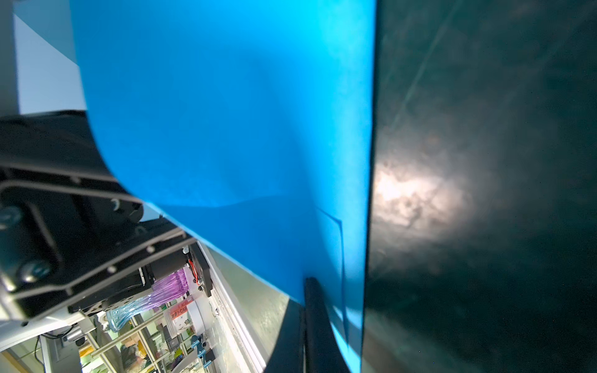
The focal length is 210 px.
### I want the one farther from the camera, the spot at (90,285) or the spot at (526,78).
the spot at (90,285)

### Does the spot at (120,270) appear deeper in the image than the spot at (454,67)? (yes/no)
Yes

### Tell me the depth offset from the spot at (441,167) to the spot at (248,302). No need to be exact.
Something like 14 centimeters.

